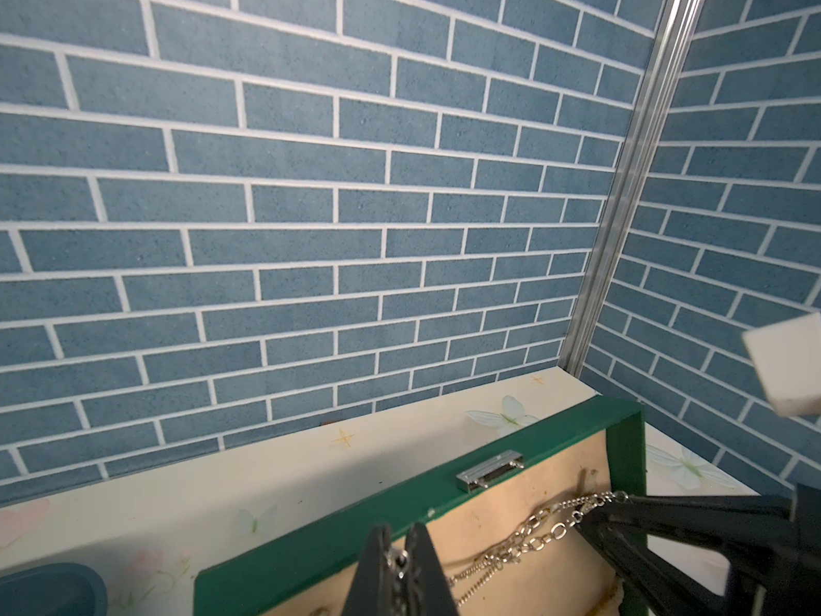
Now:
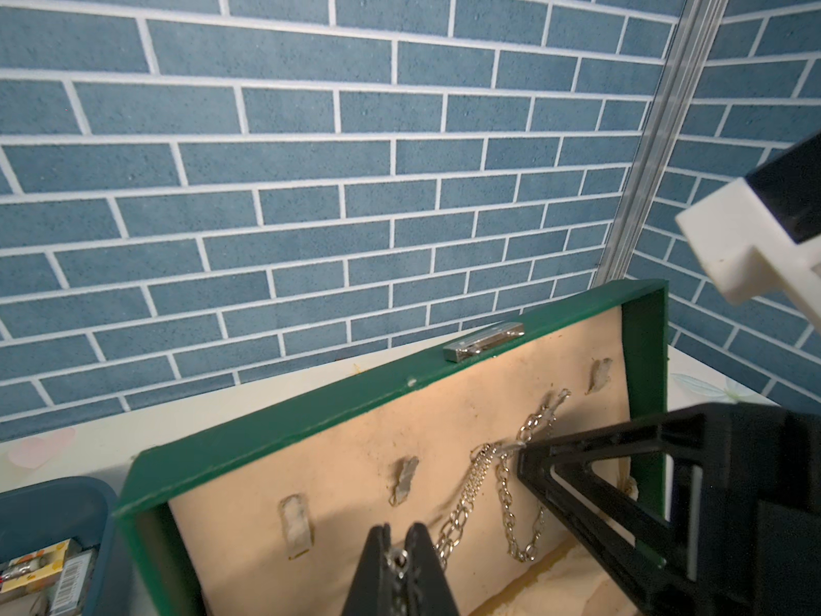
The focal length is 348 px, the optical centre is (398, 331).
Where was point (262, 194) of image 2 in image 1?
[262, 273]
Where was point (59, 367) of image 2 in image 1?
[40, 434]
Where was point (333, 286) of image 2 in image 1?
[323, 354]
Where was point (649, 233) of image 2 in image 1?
[609, 309]
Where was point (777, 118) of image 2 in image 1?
[708, 225]
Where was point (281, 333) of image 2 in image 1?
[269, 399]
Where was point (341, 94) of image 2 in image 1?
[340, 191]
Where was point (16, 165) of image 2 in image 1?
[30, 247]
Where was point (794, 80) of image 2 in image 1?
[718, 198]
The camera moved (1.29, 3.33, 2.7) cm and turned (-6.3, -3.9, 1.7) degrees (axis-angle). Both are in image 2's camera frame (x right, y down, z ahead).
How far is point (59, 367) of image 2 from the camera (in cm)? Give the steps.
Same point in image 1: (40, 434)
Lens distortion: small
Without the rotation = (40, 434) rotated by (6.3, 3.9, -1.7) degrees = (96, 398)
Shift in x = 96 - 59 = 37 px
Pixels from centre = 96 - 398 = -302 px
Depth = (focal length × move right - pixels from centre × move ahead) / shift = (348 × 1.29 - (-302) × 2.7) / 37 = (448.92 - (-815.4)) / 37 = 1264.32 / 37 = 34.2 cm
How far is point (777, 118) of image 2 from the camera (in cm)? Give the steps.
Same point in image 1: (708, 225)
Lens distortion: small, but non-square pixels can throw off triangulation
Depth ≈ 41.3 cm
